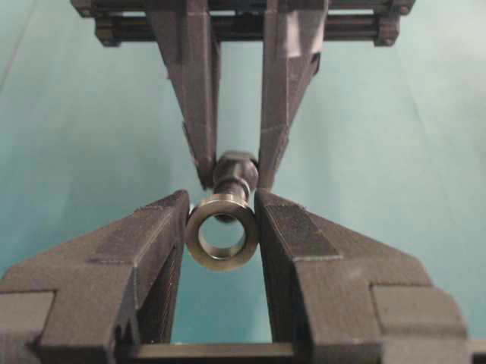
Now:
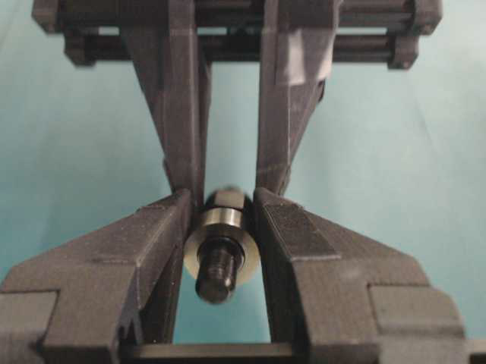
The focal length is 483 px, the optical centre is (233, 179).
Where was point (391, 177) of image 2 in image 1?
[384, 161]
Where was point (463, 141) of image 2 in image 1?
[451, 129]
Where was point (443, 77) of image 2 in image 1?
[433, 71]
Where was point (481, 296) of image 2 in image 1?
[468, 266]
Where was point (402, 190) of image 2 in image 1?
[395, 173]
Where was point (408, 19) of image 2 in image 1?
[387, 1]
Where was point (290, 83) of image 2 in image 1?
[288, 56]
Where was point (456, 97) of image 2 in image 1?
[445, 89]
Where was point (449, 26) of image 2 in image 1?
[439, 25]
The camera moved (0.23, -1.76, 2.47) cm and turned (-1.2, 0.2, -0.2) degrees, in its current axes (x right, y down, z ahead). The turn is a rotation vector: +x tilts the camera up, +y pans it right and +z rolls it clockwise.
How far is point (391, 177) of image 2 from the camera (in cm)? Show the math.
In image 1: (384, 161)
Lens distortion: small
Without the rotation = (384, 161) rotated by (1.2, -0.2, 0.2) degrees = (382, 151)
Disparity in y = 151 - 177 = -26 px
Pixels from centre = 151 - 179 = -28 px
Depth = (focal length · move down - pixels from centre · move ahead) / disparity = (483 · (-1.76) - (-28) · 2.47) / (-26) = (-850.08 - (-69.16)) / (-26) = -780.92 / (-26) = 30.0 cm
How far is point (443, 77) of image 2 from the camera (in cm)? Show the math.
In image 1: (433, 71)
Lens distortion: small
Without the rotation = (433, 71) rotated by (1.2, -0.2, 0.2) degrees = (432, 61)
Disparity in y = 61 - 77 = -16 px
Pixels from centre = 61 - 179 = -118 px
Depth = (focal length · move down - pixels from centre · move ahead) / disparity = (483 · (-1.76) - (-118) · 2.47) / (-16) = (-850.08 - (-291.46)) / (-16) = -558.62 / (-16) = 34.9 cm
